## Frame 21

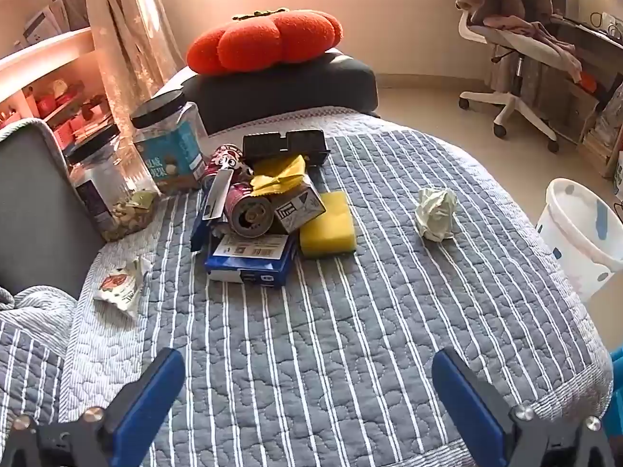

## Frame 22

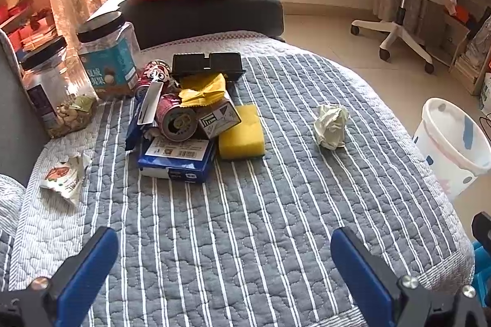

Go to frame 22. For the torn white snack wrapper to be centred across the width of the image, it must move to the right.
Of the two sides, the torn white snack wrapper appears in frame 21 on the right.
